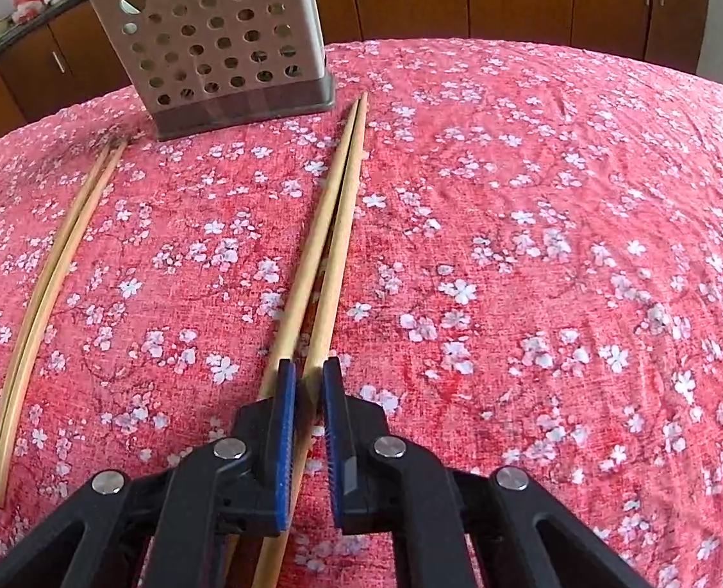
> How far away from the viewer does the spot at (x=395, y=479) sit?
It's 7.4 centimetres away.
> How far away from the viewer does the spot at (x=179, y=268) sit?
It's 16.6 centimetres away.
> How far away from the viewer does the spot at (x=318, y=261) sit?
It's 16.1 centimetres away.
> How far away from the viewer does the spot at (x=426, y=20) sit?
It's 108.1 centimetres away.
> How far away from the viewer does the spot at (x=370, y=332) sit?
It's 14.1 centimetres away.
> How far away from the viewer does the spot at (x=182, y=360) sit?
It's 14.0 centimetres away.
